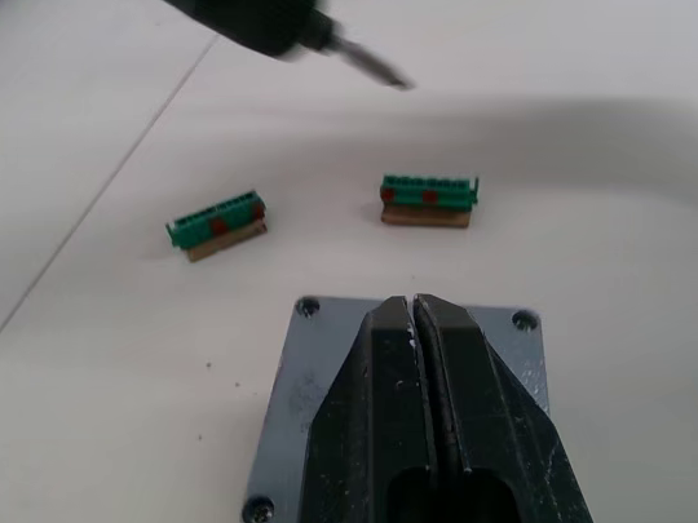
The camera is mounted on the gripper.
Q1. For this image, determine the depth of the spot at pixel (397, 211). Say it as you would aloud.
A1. Nine inches

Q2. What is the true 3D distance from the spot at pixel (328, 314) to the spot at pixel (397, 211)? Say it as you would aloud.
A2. Four inches

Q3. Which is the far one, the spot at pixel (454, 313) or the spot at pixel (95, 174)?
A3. The spot at pixel (95, 174)

